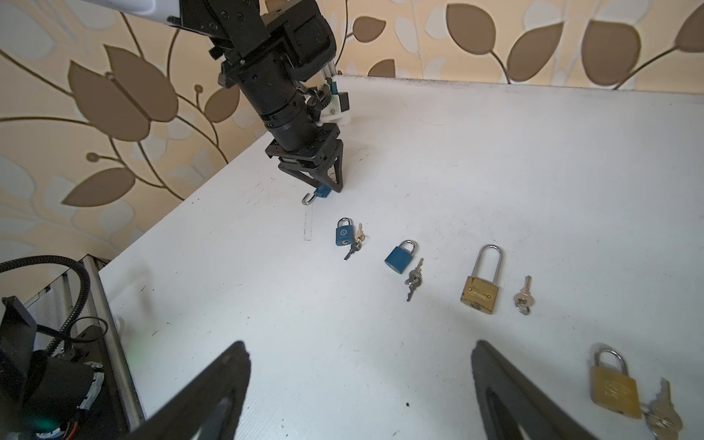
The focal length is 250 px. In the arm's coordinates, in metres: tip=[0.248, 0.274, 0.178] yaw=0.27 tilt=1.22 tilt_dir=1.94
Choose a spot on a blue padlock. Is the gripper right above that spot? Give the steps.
Blue padlock: at (344, 231)
Spot straight below the gripper: (408, 411)
Error right in the picture ≈ -0.061 m
Error up in the picture ≈ 0.191 m
Picture right, in the arm's axes = (cos(yaw), sin(yaw)) = (cos(0.27), sin(0.27)) = (0.964, 0.267)
Picture up, in the arm's axes = (-sin(yaw), cos(yaw)) = (-0.267, 0.964)
Move = error right × picture right + error up × picture up = -0.061 × (0.964, 0.267) + 0.191 × (-0.267, 0.964) = (-0.110, 0.168) m
Goal = tip + move = (0.248, 0.274) + (-0.110, 0.168) = (0.138, 0.442) m
Length of the move = √((-0.110)² + 0.168²) = 0.201 m
Lined up (within 0.02 m)? 0.201 ≥ 0.02, so no
